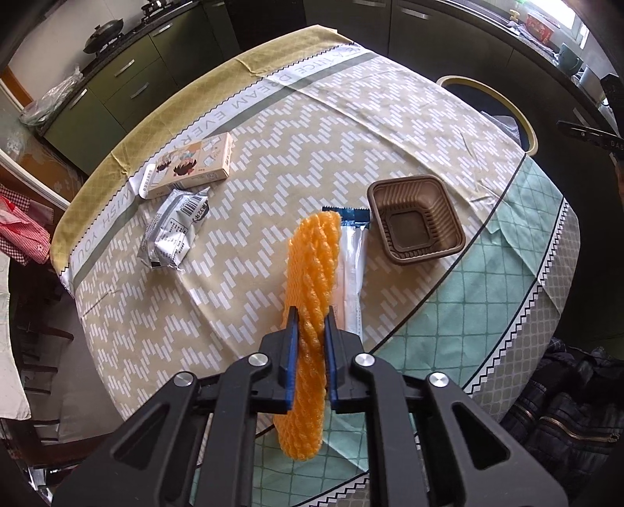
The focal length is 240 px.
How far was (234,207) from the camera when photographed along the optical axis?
0.21 m

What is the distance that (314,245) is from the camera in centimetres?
12.4

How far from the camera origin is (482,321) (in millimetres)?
158

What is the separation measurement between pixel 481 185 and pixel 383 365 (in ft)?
0.73

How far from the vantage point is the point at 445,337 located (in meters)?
0.16

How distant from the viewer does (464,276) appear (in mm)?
171

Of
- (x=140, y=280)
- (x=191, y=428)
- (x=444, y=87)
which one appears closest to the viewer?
(x=191, y=428)

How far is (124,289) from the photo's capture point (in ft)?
0.67

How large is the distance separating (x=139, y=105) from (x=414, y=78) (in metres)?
1.65

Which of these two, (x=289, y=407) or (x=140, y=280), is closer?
(x=289, y=407)

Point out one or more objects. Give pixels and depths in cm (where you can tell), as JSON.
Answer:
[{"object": "orange foam net", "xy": [310, 272]}, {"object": "brown plastic tray", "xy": [415, 222], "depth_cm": 18.9}, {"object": "white wrapper", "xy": [350, 265]}, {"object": "counter", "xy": [273, 137], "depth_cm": 23.6}]

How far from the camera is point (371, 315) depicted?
0.17 meters

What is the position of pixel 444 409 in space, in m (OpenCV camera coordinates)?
(0.040, 0.045, 0.051)

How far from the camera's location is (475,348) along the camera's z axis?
15.3cm

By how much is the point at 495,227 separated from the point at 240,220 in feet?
0.79

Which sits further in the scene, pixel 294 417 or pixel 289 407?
pixel 294 417

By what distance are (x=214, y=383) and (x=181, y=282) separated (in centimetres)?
14.7

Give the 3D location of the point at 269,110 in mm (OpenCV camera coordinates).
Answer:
(-49, -177, 252)
